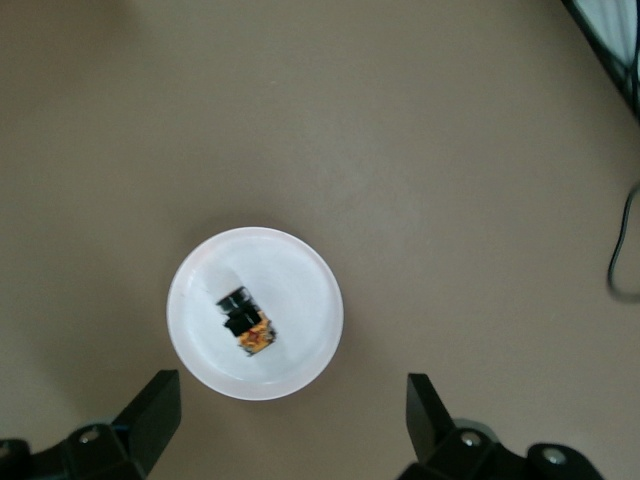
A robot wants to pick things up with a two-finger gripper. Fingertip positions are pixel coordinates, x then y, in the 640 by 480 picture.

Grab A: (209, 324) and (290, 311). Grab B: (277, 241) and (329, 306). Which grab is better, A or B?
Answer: A

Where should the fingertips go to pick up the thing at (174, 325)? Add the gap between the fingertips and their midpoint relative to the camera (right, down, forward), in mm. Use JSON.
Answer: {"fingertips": [[228, 333], [269, 303]], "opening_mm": 55, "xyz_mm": [-79, 83, 418]}

